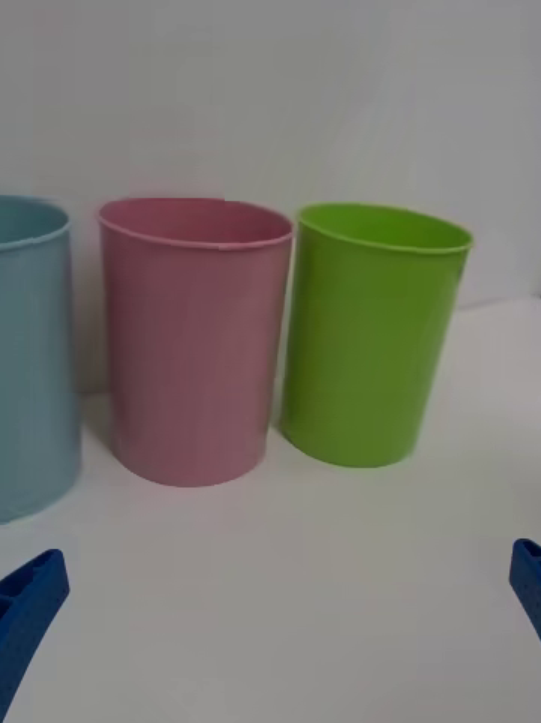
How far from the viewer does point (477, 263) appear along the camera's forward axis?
957mm

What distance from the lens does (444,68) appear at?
0.74 m

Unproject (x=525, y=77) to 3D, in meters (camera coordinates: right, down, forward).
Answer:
(0.355, -0.394, 0.823)

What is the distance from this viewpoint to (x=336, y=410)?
54.8cm

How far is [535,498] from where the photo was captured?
54.7 centimetres

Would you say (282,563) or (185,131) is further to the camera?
(185,131)

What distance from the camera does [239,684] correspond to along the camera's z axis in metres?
0.35

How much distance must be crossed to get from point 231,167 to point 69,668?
493 mm

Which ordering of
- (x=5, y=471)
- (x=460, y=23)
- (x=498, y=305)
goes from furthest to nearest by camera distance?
(x=498, y=305) > (x=460, y=23) > (x=5, y=471)

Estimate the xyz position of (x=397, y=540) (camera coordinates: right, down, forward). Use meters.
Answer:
(0.107, 0.150, 0.482)

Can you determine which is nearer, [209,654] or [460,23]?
[209,654]

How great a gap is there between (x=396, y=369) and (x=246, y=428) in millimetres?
144

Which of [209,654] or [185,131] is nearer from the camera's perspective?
[209,654]

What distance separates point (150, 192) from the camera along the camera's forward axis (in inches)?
23.76

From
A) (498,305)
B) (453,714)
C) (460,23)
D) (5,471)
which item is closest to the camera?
(453,714)

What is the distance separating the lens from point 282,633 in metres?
0.39

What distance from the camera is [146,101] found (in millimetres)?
563

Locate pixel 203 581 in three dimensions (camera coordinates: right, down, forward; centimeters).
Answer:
(-5.0, 16.2, 42.8)

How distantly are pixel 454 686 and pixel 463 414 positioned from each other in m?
0.38

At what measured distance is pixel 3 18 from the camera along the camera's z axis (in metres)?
0.48

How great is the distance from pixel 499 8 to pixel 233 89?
1.281 ft

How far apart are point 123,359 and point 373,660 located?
29.5 centimetres

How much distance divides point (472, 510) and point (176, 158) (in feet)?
1.46
